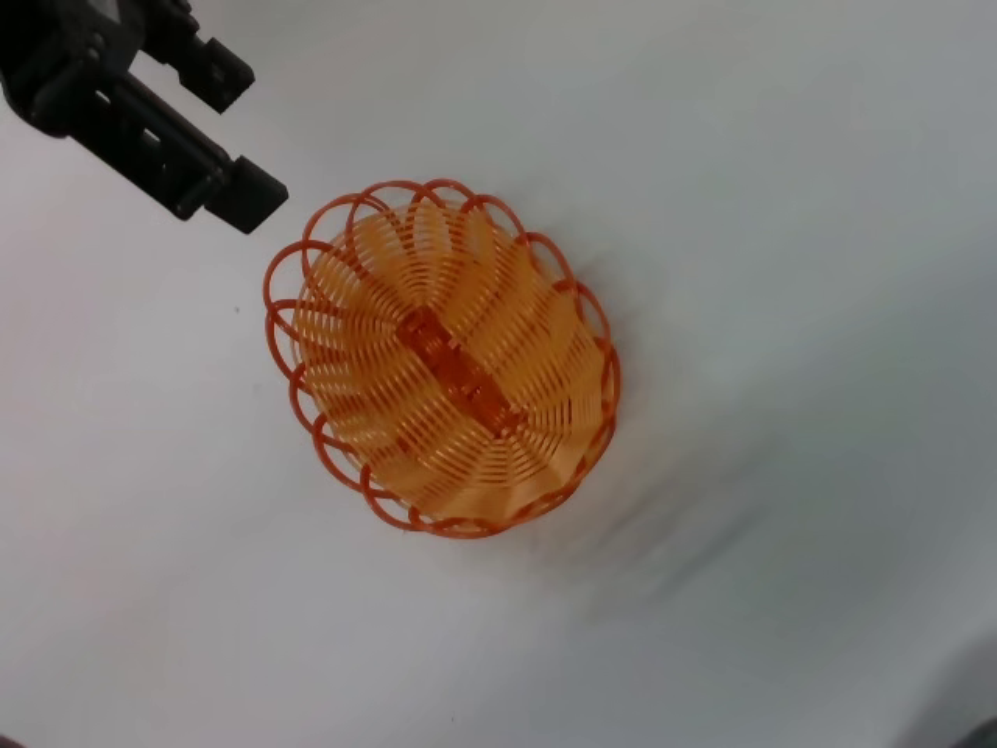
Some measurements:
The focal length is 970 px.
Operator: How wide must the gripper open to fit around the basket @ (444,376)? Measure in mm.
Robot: That'd be about 123 millimetres.
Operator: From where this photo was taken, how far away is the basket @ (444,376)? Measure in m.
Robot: Maybe 0.343 metres.
